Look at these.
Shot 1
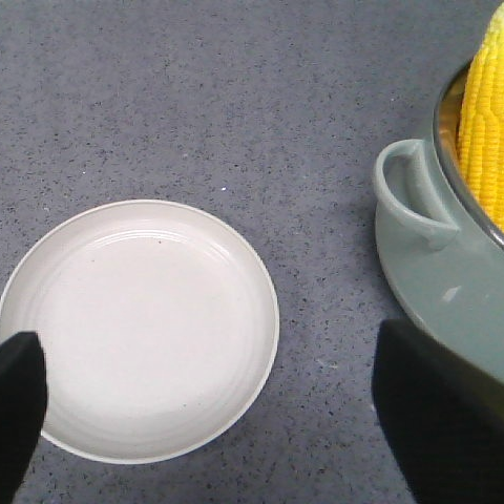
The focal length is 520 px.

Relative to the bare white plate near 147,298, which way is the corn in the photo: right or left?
Right.
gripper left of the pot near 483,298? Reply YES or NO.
YES.
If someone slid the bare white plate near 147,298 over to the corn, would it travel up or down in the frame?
Up.
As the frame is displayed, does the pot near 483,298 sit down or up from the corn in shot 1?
Down.
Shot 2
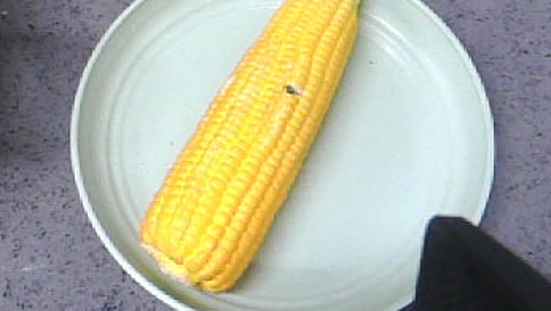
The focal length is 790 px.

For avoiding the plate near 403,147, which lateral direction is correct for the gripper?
Left.
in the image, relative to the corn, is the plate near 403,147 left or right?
Right.
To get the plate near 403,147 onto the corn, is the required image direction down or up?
Down.
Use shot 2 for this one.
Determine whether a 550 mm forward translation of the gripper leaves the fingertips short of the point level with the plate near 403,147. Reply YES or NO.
NO.
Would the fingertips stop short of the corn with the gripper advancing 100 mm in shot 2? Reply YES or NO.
YES.
